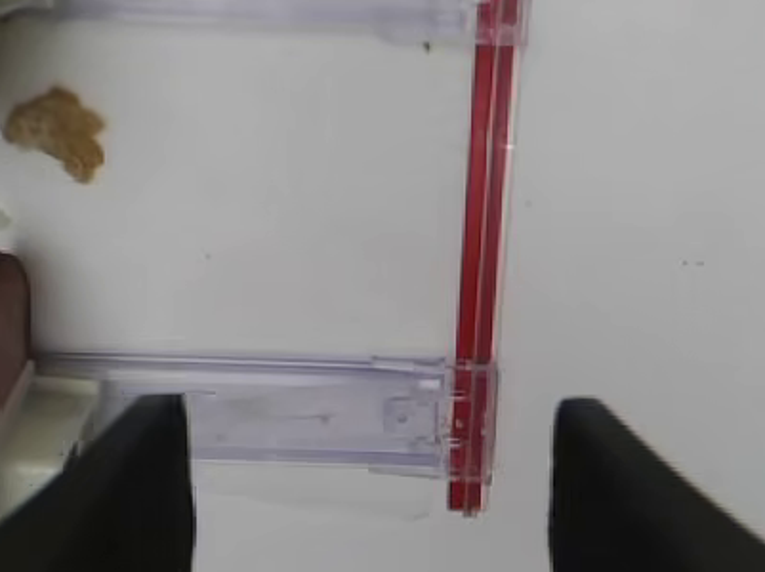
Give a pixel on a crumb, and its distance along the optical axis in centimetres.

<58, 132>, 24.6cm

